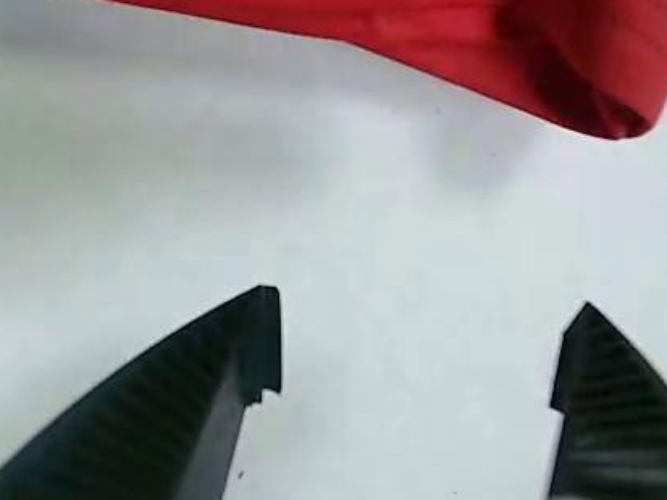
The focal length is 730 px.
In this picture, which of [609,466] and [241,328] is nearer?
[609,466]

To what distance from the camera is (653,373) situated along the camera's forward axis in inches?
4.38

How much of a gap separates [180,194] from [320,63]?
0.139 feet

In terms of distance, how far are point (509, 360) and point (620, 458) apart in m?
0.102

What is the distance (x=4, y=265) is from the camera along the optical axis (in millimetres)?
157

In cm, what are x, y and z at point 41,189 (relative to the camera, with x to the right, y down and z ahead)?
(-6.3, -1.3, 15.4)

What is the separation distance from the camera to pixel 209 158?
160 mm

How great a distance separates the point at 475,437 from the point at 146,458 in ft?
0.416

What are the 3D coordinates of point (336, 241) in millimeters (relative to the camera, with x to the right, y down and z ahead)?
(1, -2, 173)

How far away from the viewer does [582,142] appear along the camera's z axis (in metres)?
0.179

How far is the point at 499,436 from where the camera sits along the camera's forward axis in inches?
7.95

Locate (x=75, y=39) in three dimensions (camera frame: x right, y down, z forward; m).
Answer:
(-0.053, -0.043, 0.145)

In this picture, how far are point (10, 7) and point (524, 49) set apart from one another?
0.103m

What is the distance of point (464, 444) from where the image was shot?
0.200 meters

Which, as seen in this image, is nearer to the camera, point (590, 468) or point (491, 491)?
point (590, 468)

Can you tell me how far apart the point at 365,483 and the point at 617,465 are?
113 millimetres

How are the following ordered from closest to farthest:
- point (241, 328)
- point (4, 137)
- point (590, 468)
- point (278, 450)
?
1. point (590, 468)
2. point (241, 328)
3. point (4, 137)
4. point (278, 450)

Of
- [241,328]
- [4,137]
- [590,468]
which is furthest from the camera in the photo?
[4,137]

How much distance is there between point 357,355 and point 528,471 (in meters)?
0.063

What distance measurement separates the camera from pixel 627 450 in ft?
0.311

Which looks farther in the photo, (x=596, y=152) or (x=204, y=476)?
(x=596, y=152)

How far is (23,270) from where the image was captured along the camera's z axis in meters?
0.159

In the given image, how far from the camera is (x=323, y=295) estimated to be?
177 millimetres
